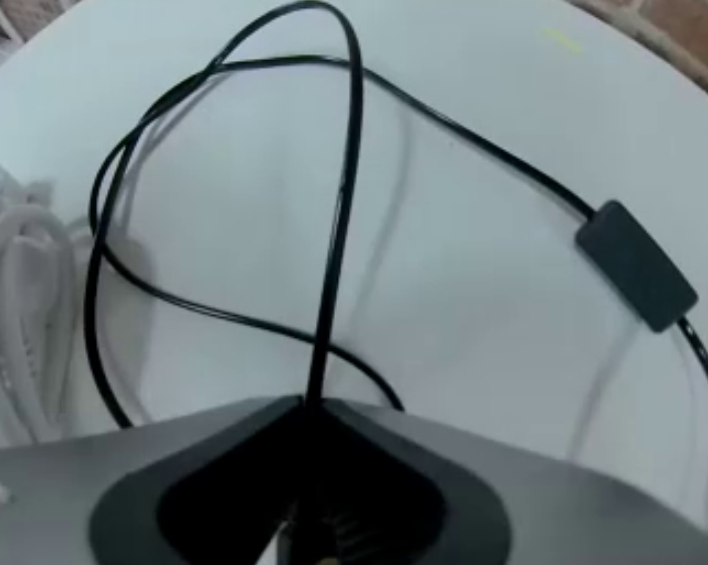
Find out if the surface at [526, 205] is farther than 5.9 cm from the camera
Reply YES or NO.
YES
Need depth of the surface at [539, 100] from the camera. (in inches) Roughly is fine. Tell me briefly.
In this image, the depth of the surface at [539, 100] is roughly 7 in.
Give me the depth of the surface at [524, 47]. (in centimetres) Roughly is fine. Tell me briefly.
Measured from the camera, the surface at [524, 47] is 18 cm away.
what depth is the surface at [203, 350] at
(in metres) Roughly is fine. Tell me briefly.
From where the picture was taken, the surface at [203, 350] is about 0.12 m away.
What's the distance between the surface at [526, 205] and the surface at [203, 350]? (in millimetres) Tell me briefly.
The Euclidean distance from the surface at [526, 205] to the surface at [203, 350] measures 152 mm.
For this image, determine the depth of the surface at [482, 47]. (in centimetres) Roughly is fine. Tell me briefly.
The camera is separated from the surface at [482, 47] by 18 cm.
